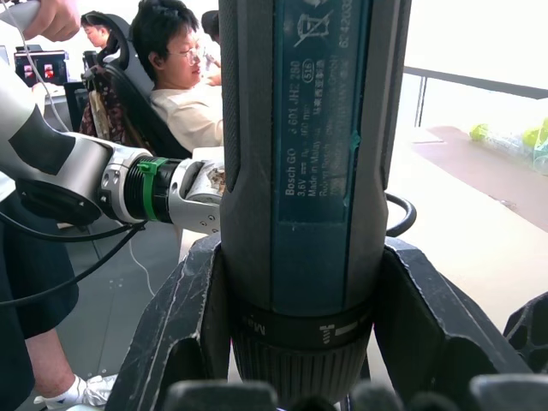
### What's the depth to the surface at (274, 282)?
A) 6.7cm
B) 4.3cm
A) 6.7cm

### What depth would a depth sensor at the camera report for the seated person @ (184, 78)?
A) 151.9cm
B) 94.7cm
B) 94.7cm

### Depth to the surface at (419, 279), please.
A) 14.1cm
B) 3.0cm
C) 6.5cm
C) 6.5cm

